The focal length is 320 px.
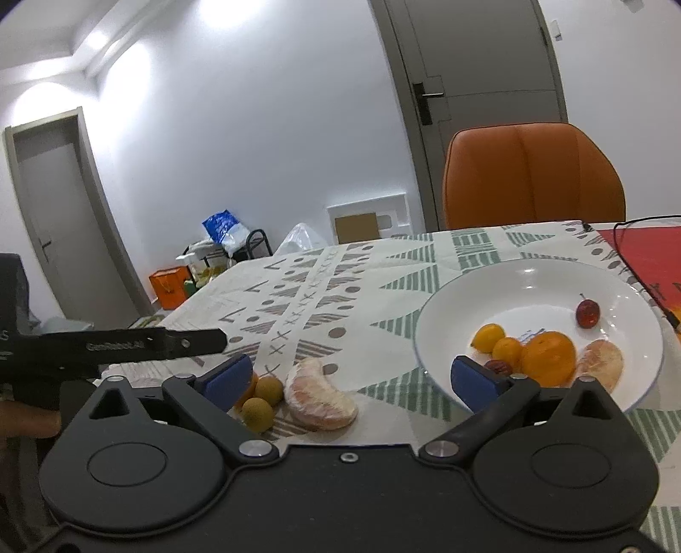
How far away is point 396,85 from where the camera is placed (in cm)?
139.1

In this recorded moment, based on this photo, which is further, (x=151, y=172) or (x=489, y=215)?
(x=151, y=172)

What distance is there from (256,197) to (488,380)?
78.18 inches

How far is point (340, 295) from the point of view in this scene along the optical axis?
0.399 meters

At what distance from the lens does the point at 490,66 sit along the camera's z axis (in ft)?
3.952

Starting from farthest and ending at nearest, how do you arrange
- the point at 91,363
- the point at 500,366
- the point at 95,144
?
1. the point at 95,144
2. the point at 500,366
3. the point at 91,363

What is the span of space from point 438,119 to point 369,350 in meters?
1.499

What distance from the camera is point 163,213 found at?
212.0cm

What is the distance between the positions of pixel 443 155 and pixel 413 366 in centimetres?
150.5

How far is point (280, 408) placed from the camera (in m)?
0.253

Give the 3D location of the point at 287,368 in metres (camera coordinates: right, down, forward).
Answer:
(-0.061, 0.086, 0.300)

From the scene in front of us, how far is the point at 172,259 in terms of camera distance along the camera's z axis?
2.304 meters

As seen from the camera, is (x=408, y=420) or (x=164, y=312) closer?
(x=408, y=420)

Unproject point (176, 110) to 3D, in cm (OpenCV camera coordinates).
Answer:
(-117.8, -116.5, 170.2)

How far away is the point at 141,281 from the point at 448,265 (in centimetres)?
279.4

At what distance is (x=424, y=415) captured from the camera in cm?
21.0

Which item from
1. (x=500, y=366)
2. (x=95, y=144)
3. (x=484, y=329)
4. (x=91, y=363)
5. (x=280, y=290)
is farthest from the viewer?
(x=95, y=144)

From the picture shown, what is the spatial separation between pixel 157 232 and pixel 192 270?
544mm

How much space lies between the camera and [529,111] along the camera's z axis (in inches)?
49.39

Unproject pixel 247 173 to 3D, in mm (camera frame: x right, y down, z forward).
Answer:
(-640, -670, 1832)

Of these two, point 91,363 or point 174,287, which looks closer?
point 91,363

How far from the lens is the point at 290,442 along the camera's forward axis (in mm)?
217

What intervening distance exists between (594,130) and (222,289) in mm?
1528
